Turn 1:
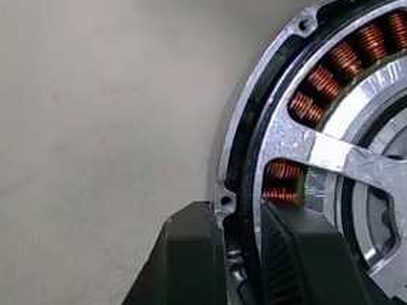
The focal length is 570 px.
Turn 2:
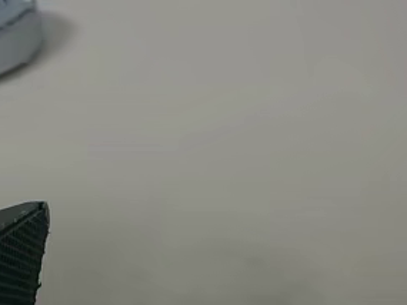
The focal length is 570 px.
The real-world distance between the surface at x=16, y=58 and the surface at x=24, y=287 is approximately 24 cm.
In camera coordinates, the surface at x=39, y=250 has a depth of 10 cm.
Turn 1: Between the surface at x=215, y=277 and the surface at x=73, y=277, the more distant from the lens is the surface at x=73, y=277.
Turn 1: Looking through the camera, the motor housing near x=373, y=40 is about 11 cm away.
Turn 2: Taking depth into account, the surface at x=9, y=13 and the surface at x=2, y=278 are 25 cm apart.
